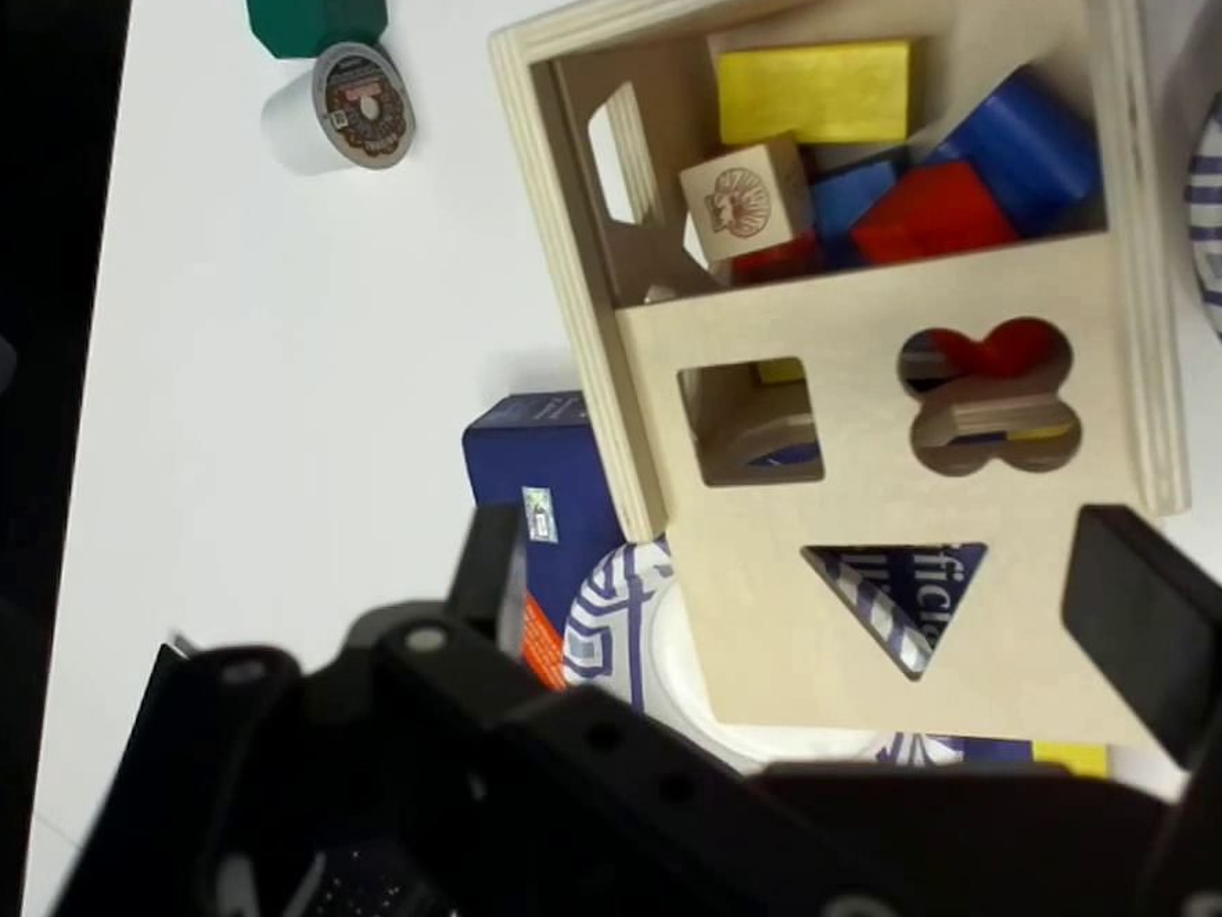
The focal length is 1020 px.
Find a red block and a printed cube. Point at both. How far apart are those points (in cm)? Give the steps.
Red block: at (931, 215), depth ≈ 29.9 cm
Printed cube: at (740, 200), depth ≈ 31.5 cm
Gap in the image plane ≈ 5.5 cm
Depth gap = 31.5 - 29.9 = 1.6 cm
Straight-line distance = √(gap in the image plane² + depth gap²) = √(5.5² + 1.6²) = 5.7 cm
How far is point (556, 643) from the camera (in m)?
0.43
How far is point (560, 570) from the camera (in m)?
0.42
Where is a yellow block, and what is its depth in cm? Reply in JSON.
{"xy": [816, 93], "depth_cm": 33.2}
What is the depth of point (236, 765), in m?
0.09
